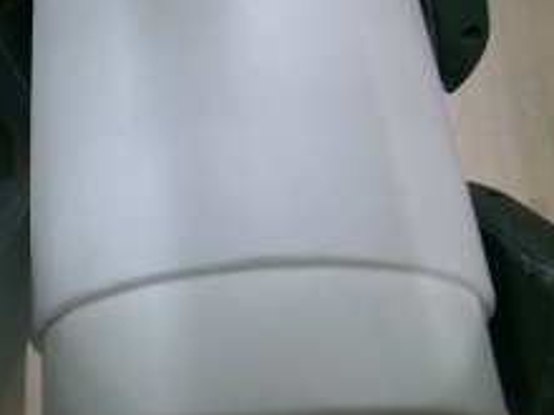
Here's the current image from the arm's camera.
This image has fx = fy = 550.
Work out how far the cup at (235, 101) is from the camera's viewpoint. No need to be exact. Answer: Estimated at 60 millimeters.
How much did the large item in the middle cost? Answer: I can't tell its price from the photo.
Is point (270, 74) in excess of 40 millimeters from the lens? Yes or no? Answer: Yes
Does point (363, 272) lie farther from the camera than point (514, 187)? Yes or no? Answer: No
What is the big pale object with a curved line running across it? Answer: A smooth white cylinder-like object
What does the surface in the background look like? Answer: It looks like a light tan, wood-like surface.
